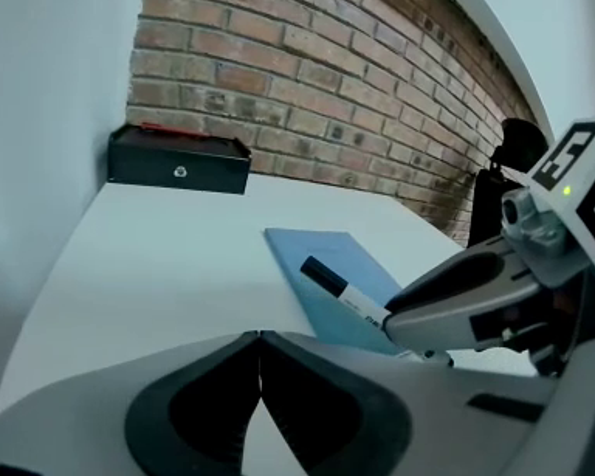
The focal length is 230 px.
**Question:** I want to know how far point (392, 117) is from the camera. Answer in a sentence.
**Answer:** The distance from the camera to point (392, 117) is 637 mm.

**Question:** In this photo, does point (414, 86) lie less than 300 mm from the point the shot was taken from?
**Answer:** no

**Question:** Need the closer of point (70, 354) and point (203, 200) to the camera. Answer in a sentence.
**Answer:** Comparing point (70, 354) with point (203, 200), the nearer to the camera is point (70, 354).

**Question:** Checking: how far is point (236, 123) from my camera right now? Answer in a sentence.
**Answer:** The camera sees point (236, 123) at a depth of 467 mm.

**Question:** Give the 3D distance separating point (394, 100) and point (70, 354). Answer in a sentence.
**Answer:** Between point (394, 100) and point (70, 354), the distance is 819 mm.

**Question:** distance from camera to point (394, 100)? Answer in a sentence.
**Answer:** The scene depth at point (394, 100) is 606 mm.

